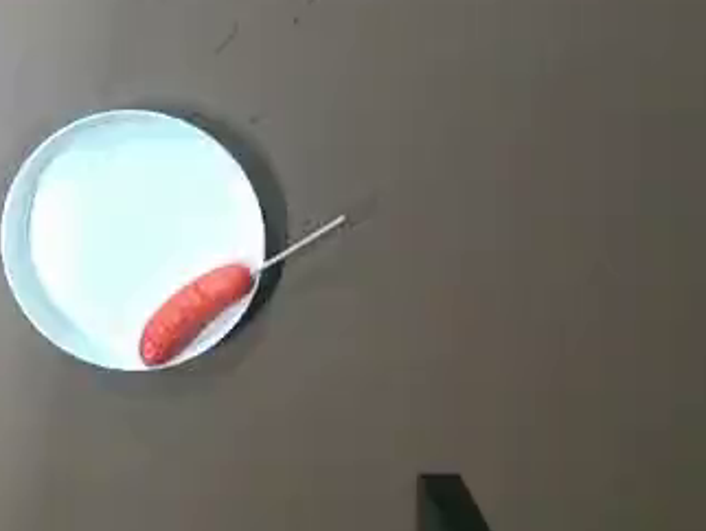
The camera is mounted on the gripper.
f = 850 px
Let me know the depth of pixel (x=112, y=123). Give it in inches.
21.9 inches
depth of pixel (x=533, y=279)
Give it in inches.
24.6 inches
How far from the camera would you say pixel (x=579, y=347) is in inches?
25.2 inches
How far is pixel (x=450, y=466) to pixel (x=533, y=279) in inches?
5.8 inches
Can you tell how far pixel (x=511, y=360) is from the camera in inches?
25.1 inches
